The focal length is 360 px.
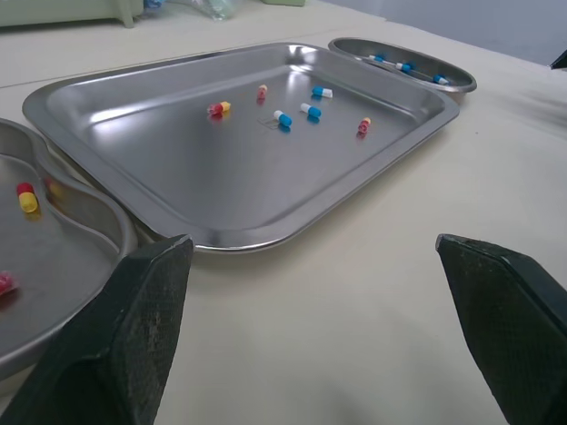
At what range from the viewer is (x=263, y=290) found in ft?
0.551

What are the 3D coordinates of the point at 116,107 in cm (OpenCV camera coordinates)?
(-13.2, -8.3, 28.3)

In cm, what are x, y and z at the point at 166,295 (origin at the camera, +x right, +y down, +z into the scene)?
(-2.6, 1.8, 7.9)

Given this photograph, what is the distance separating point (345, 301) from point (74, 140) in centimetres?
17.3

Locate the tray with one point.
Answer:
(176, 149)

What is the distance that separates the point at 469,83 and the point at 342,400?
385 mm

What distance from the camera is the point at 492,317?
0.076 metres

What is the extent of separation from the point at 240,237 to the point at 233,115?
17.5cm

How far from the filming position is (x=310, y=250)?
0.192m

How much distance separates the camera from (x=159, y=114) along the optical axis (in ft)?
0.947

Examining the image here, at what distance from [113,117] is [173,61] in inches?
3.02

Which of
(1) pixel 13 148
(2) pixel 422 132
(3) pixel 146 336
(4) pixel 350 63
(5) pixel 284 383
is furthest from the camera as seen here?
(4) pixel 350 63

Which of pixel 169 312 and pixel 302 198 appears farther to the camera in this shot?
pixel 302 198

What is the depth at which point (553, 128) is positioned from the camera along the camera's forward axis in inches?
14.85

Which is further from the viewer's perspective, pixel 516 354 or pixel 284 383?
pixel 284 383

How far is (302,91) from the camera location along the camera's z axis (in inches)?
14.56

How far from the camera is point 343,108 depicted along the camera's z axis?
0.346 meters

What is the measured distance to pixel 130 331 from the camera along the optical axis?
61 millimetres
